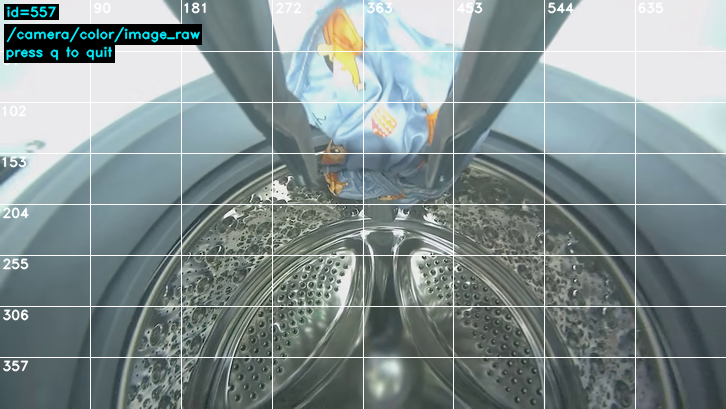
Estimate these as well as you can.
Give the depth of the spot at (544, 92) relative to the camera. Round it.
19 centimetres
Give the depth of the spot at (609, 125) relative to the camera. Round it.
17 centimetres
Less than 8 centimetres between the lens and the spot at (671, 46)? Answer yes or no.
No
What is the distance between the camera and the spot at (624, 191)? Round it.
18 centimetres
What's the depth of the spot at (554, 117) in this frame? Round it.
20 centimetres
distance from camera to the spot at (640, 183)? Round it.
17 centimetres
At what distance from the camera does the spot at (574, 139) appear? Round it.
20 centimetres
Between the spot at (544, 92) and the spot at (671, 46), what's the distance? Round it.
11 centimetres
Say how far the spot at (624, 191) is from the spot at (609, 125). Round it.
5 centimetres
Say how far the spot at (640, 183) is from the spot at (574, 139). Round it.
5 centimetres
